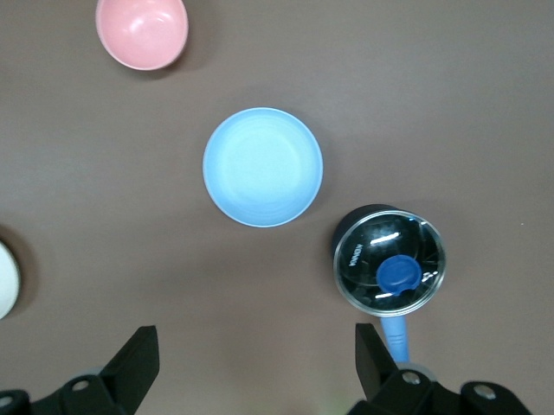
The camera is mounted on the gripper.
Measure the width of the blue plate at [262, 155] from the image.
About 20.0 cm across.
